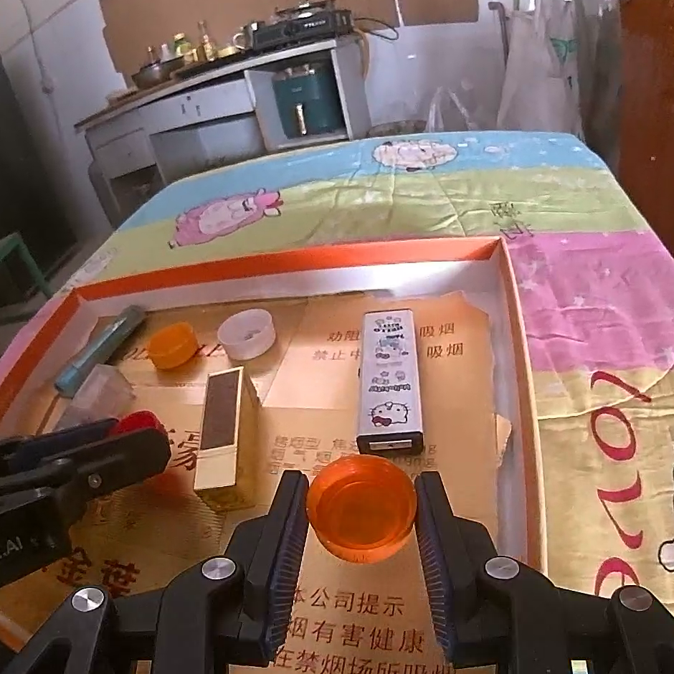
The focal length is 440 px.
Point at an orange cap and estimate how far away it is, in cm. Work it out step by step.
Location: (363, 500)
Endpoints: (362, 454), (362, 563)
Apparent span = 563 − 454 = 109 px
Actual span ≈ 3.0 cm
Distance from the camera = focal length × actual span / apparent span = 440 × 3.0 / 109 = 12.1 cm
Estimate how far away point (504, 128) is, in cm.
119.5
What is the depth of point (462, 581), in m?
0.075
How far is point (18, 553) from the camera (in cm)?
7.7
